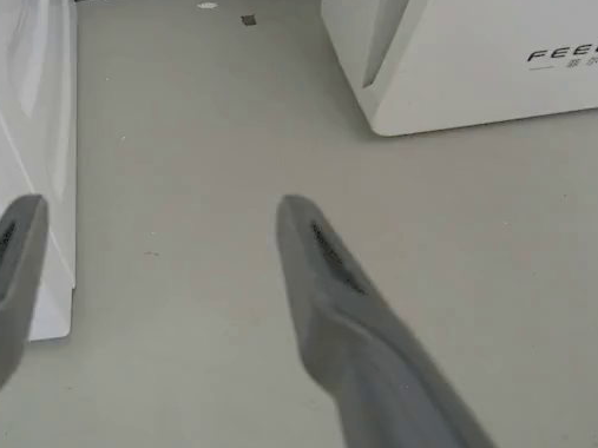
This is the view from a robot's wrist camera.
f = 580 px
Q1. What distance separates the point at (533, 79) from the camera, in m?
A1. 0.588 metres

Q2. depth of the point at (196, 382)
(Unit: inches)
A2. 18.2 inches

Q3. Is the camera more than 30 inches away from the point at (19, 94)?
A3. No

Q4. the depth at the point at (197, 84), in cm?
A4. 67.2 centimetres

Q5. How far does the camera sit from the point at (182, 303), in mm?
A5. 501 millimetres

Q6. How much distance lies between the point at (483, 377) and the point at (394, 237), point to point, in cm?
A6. 13.6 centimetres

